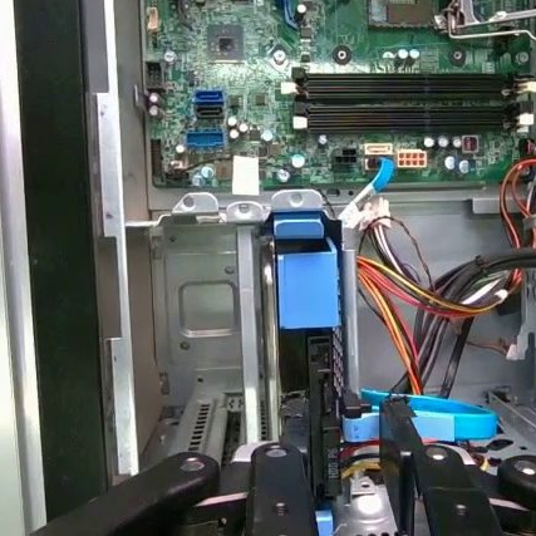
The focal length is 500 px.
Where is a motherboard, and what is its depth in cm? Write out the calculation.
Location: (299, 55)
Edges: (144, 60), (530, 60)
Apparent size = 530 − 144 = 386 px
Actual size ≈ 24.5 cm
Distance = focal length × actual size ÷ apparent size = 500 × 24.5 ÷ 386 = 31.7 cm
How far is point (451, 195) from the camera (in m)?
0.332
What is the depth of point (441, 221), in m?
0.333
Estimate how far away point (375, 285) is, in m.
0.273
